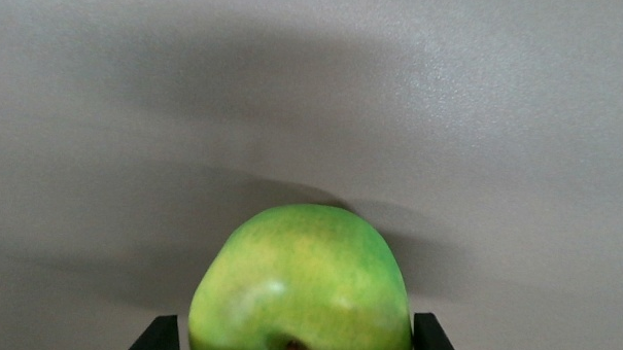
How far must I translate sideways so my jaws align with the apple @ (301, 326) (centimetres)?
Around 0.4 cm right.

